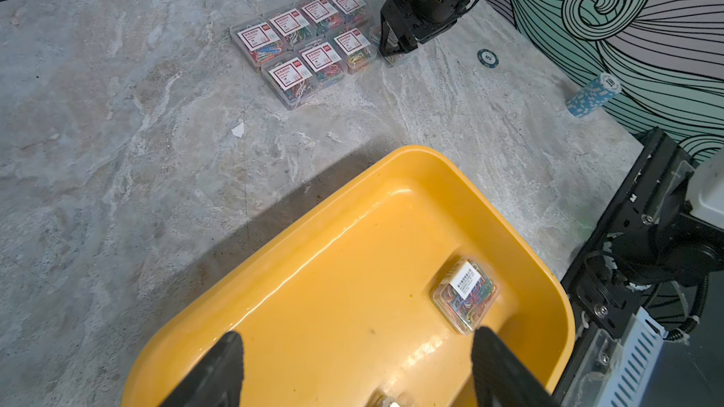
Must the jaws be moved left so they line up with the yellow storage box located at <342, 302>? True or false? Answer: true
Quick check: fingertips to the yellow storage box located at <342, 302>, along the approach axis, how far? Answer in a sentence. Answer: The gripper's remaining advance to be level with the yellow storage box located at <342, 302> is 171 millimeters.
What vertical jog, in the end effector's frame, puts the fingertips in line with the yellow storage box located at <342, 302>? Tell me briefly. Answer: You'd move 187 millimeters down.
